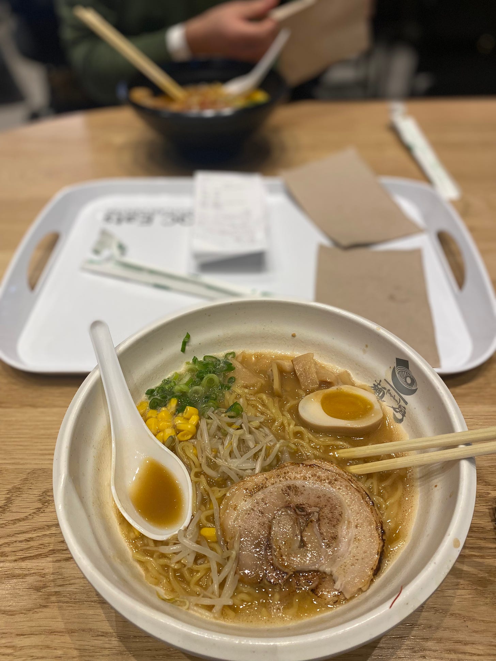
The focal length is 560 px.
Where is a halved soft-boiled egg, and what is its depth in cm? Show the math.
Location: (342, 410)
Edge pixels: (298, 407), (382, 414)
Apparent size = √((382 - 298)² + (414 - 407)²) = 84 px
True size ≈ 4.9 cm
Depth = focal length × true size / apparent size = 560 × 4.9 / 84 = 32.7 cm
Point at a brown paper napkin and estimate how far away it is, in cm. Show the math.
Location: (347, 201)
Edge pixels: (294, 168), (404, 235)
Apparent size = √((404 - 294)² + (235 - 168)²) = 129 px
True size ≈ 12.1 cm
Depth = focal length × true size / apparent size = 560 × 12.1 / 129 = 52.5 cm
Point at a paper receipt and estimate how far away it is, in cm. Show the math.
Location: (228, 215)
Edge pixels: (223, 258), (233, 172)
Apparent size = √((233 - 223)² + (258 - 172)²) = 87 px
True size ≈ 7.6 cm
Depth = focal length × true size / apparent size = 560 × 7.6 / 87 = 48.9 cm
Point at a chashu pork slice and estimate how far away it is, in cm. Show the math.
Location: (305, 528)
Edge pixels: (221, 504), (382, 550)
Apparent size = √((382 - 221)² + (550 - 504)²) = 167 px
True size ≈ 8.7 cm
Depth = focal length × true size / apparent size = 560 × 8.7 / 167 = 29.2 cm
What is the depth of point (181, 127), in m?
0.530
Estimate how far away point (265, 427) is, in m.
0.333
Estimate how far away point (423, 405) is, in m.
0.314
